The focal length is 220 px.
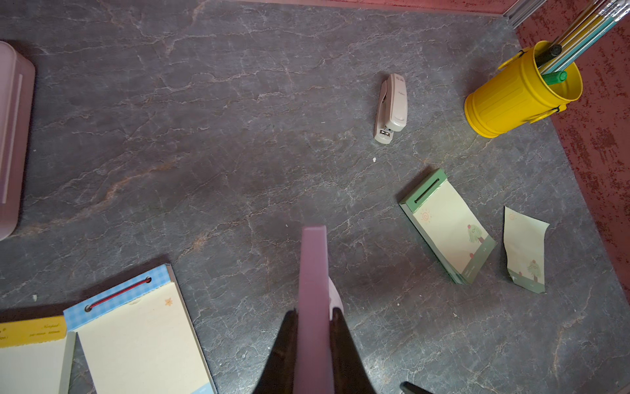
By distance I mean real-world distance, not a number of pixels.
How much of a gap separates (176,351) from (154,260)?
95 millimetres

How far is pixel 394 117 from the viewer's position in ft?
1.064

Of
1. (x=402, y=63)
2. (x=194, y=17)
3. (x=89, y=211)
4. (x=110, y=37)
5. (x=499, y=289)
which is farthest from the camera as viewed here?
(x=402, y=63)

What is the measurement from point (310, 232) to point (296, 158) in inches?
8.32

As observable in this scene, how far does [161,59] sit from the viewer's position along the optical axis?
307 mm

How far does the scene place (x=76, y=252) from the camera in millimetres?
239

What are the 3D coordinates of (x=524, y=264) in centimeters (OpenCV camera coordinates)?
(36.1, 10.9, 37.6)

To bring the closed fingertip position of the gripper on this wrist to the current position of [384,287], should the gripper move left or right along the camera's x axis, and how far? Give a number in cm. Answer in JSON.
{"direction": "right", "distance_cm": 10.1}

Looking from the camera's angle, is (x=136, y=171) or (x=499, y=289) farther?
(x=499, y=289)

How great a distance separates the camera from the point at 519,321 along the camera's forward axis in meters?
0.351

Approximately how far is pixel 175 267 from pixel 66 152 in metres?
0.179

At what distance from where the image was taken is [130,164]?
10.62 inches

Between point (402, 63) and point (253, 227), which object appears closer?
point (253, 227)

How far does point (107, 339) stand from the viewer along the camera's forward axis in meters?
0.220

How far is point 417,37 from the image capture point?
0.438 meters

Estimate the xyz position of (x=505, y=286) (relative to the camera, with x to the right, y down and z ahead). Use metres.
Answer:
(0.314, 0.139, 0.360)

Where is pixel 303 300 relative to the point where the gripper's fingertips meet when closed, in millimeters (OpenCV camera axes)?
(-4, -8, 0)

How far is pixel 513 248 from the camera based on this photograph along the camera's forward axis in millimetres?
377

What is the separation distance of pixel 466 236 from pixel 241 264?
33.6cm

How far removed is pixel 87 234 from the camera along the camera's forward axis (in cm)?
24.5

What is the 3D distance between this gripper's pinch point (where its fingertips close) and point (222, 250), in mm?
210

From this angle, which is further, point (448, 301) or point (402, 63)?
point (402, 63)

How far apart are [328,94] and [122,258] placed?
0.344 meters

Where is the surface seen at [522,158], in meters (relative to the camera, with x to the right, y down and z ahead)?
(0.413, -0.069, 0.434)

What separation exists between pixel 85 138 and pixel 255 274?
25.5 cm

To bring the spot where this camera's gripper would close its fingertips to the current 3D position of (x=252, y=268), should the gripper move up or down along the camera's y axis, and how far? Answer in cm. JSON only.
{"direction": "down", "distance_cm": 3.5}

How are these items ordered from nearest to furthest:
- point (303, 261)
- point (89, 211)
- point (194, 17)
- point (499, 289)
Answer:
point (303, 261) < point (89, 211) < point (194, 17) < point (499, 289)
